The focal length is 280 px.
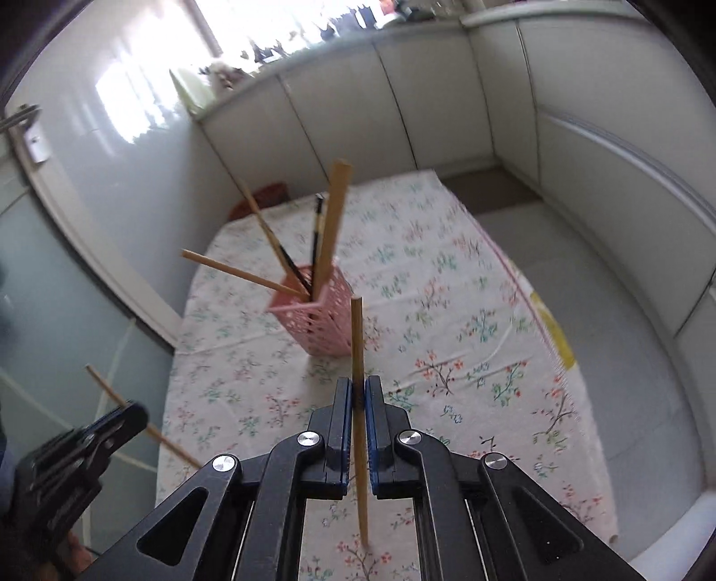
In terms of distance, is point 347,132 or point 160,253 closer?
point 160,253

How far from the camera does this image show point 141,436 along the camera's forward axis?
327 millimetres

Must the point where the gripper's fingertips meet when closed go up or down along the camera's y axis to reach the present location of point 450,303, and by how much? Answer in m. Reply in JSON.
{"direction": "up", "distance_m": 0.050}

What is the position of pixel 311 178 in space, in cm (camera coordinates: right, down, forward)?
(-21.6, -60.9, 111.6)

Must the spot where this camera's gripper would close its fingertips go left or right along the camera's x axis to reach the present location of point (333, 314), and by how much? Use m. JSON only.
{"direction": "left", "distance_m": 0.031}

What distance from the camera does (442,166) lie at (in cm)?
111.5

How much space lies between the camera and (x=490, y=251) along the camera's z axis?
0.353m

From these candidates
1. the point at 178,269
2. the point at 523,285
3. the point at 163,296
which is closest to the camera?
the point at 523,285

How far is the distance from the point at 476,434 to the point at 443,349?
0.102 metres

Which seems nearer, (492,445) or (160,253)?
(492,445)

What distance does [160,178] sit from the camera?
0.617 metres

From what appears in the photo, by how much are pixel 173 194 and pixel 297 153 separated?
0.565 meters

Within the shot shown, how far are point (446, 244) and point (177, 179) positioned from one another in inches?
34.57

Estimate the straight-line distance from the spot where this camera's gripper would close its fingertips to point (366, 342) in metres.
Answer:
0.206

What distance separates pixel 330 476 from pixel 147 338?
1.790ft

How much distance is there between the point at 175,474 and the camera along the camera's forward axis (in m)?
0.284

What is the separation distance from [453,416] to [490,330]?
0.105 meters

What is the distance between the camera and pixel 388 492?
64 mm

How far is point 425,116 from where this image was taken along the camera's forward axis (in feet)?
3.034

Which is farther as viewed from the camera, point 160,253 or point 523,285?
point 160,253

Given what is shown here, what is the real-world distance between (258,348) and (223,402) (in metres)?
0.099

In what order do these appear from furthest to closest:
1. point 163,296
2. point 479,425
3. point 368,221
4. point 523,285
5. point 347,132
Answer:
point 347,132, point 163,296, point 368,221, point 523,285, point 479,425

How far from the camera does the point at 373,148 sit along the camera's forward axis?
103.4 centimetres

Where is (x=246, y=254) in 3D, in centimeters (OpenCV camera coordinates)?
(-27.0, -14.3, 60.7)

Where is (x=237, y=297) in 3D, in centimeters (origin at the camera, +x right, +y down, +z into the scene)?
(-24.2, -3.3, 50.7)

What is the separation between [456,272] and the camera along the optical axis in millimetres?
355

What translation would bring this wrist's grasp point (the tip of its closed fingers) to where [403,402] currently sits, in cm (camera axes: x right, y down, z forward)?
(4.3, 5.2, 13.9)
